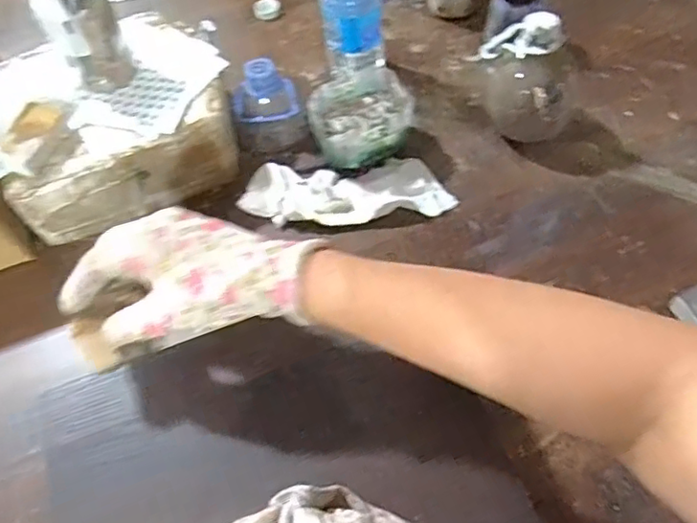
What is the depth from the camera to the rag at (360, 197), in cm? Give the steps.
Opposite edges: (237, 207), (458, 200)
Real size parallel to the image plane: about 23.7 cm
Size in pixels = sqrt((458 - 237)^2 + (207 - 200)^2) = 221 px
Focal length: about 590 px
Depth = focal length * real size / size in pixels = 590 * 23.7 / 221 = 63.3 cm
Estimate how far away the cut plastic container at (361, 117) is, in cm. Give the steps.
Opposite edges: (315, 140), (410, 93)
Real size parallel to the image plane: about 11.7 cm
Size in pixels = sqrt((410 - 315)^2 + (140 - 93)^2) = 106 px
Depth = focal length * real size / size in pixels = 590 * 11.7 / 106 = 65.1 cm
